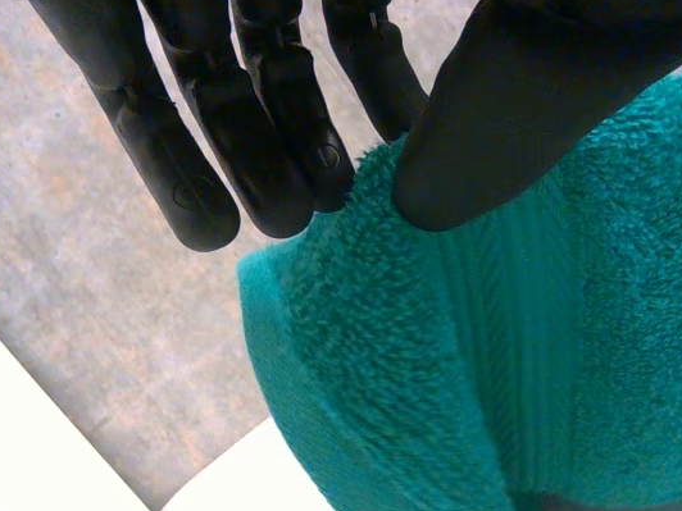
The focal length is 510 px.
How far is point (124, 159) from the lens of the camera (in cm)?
64.3

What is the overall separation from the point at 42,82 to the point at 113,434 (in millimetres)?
464

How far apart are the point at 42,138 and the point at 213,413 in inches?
16.46

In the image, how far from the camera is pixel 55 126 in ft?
2.062

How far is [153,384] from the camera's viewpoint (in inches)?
26.24

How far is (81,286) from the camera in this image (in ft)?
2.118

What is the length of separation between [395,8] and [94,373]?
2.080ft

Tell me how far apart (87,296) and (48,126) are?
8.77 inches

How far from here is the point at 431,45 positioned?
689 millimetres

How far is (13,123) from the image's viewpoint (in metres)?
0.622

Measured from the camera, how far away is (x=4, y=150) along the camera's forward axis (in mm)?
623

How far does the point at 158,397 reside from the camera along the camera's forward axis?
668mm

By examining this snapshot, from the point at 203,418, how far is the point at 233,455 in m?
0.067

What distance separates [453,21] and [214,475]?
2.247 ft

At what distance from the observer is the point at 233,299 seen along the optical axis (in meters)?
0.672

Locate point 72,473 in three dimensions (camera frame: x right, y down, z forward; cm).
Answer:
(-31.9, 25.9, 59.7)

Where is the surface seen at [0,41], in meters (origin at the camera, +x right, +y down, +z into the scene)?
(-0.425, -0.268, 0.614)

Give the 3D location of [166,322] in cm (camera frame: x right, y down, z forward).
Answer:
(-23.0, 8.8, 66.3)
